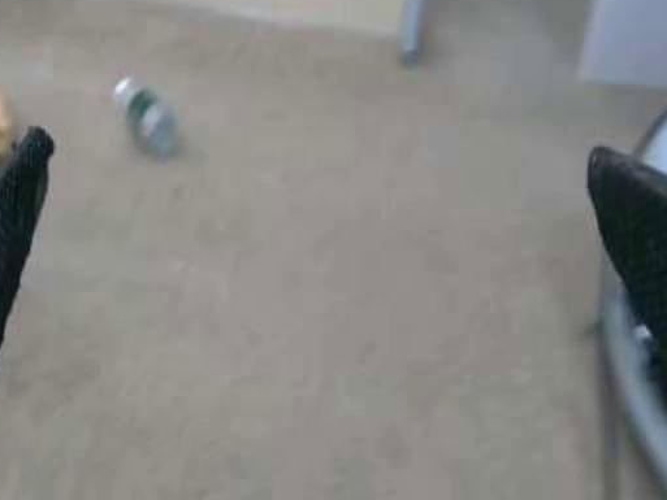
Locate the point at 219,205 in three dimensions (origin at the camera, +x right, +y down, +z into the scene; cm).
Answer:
(-16.5, -4.8, 90.4)

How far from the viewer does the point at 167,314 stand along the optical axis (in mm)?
733

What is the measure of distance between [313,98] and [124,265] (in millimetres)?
532

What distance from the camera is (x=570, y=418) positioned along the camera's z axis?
706mm

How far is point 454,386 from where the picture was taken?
71.5cm

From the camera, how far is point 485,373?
0.739 metres

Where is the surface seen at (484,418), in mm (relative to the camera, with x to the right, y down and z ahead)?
(154, 130, 691)

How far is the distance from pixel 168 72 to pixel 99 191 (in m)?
0.371

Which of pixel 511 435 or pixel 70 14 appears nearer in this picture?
pixel 511 435

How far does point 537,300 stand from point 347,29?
2.663 feet

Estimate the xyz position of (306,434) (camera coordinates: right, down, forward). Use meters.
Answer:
(-0.028, 0.136, 0.643)

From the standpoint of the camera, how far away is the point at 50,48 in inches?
48.02

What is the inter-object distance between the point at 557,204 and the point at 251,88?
0.562 m

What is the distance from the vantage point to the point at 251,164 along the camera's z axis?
999mm

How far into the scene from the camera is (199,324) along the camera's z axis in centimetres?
73.0

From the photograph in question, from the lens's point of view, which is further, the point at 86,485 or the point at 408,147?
the point at 408,147

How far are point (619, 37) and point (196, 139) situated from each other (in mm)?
932

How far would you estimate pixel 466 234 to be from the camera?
3.072 feet

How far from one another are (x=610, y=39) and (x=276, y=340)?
3.366ft

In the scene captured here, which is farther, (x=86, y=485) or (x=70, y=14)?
(x=70, y=14)

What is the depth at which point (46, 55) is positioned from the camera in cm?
119.8

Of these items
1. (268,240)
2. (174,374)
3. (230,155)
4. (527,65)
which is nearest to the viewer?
(174,374)

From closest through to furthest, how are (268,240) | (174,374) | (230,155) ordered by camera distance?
(174,374) → (268,240) → (230,155)
